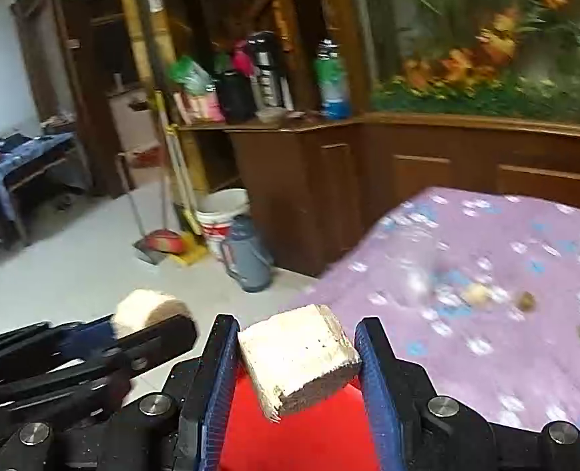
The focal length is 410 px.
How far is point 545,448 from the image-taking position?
6.2cm

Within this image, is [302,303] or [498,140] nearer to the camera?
[302,303]

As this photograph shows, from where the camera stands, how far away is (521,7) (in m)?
1.004

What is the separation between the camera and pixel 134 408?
77 mm

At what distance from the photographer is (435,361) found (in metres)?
0.430

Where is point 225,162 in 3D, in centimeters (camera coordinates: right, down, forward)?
(-37.5, -42.1, 232.6)

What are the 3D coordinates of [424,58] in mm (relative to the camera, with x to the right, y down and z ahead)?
(489, -639, 1330)

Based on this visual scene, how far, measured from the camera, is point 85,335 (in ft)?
0.616

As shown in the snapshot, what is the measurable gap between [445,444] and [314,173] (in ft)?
5.284

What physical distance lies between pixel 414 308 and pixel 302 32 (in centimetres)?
137.8

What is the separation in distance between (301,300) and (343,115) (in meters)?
1.152

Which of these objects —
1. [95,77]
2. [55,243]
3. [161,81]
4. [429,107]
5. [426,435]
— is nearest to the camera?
[426,435]

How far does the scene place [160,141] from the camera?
2.266 m

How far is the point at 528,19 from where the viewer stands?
1.011 metres

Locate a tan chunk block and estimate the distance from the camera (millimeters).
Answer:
(300,357), 105 millimeters

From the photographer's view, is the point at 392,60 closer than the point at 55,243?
Yes

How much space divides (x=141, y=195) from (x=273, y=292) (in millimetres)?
2060

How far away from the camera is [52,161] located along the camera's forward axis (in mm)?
3239
